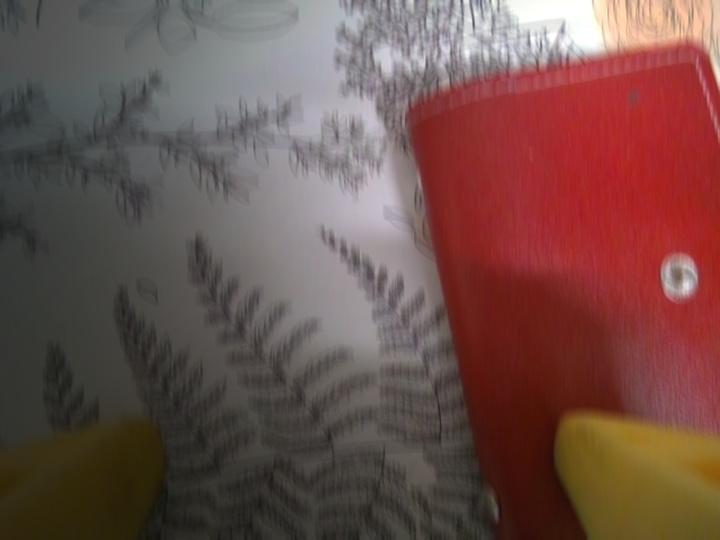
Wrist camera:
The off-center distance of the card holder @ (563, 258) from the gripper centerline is 4.1cm to the right.
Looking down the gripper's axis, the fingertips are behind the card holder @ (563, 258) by 1.6cm.
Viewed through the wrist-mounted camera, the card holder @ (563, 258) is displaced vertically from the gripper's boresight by 3.4cm up.
